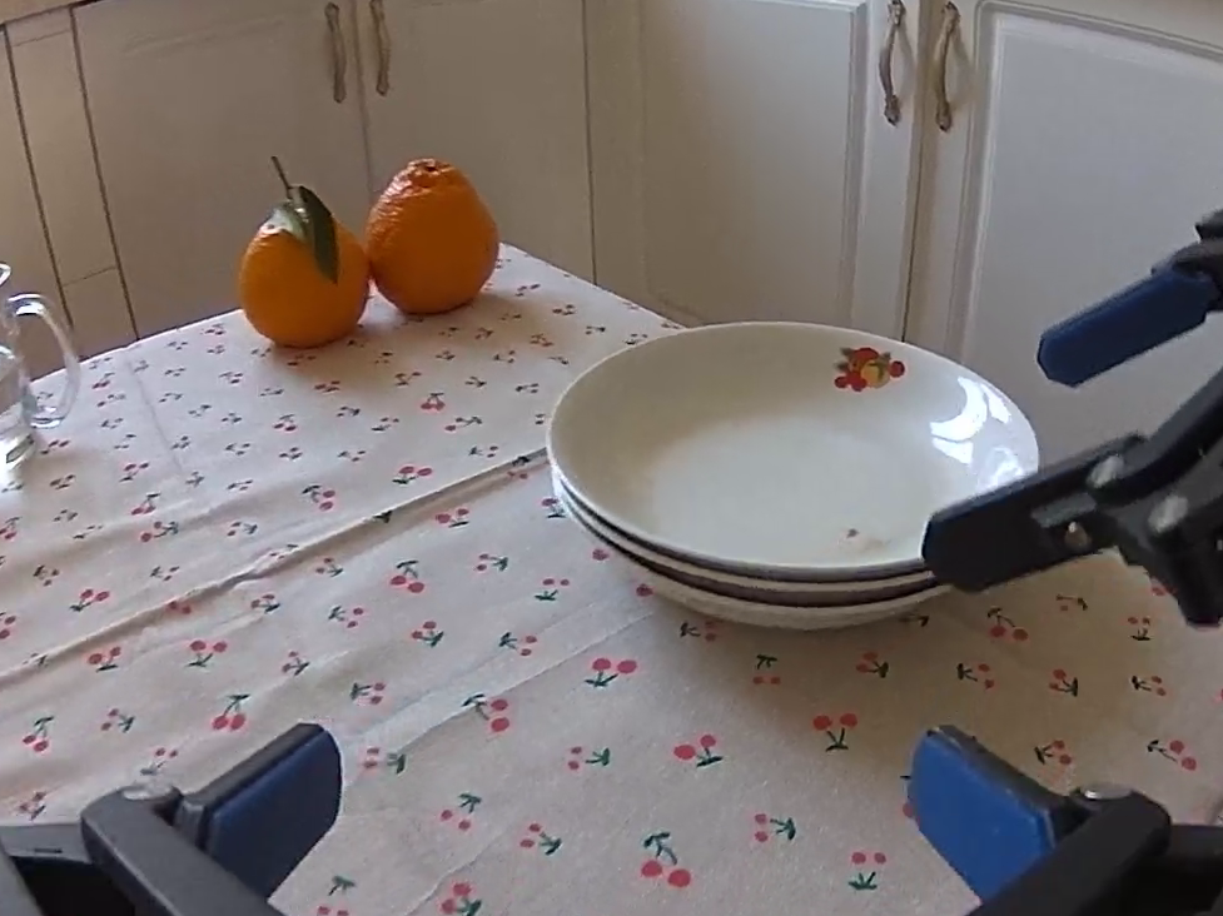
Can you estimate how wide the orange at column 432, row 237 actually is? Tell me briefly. The orange at column 432, row 237: about 3 in.
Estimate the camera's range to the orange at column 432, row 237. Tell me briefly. 20 in.
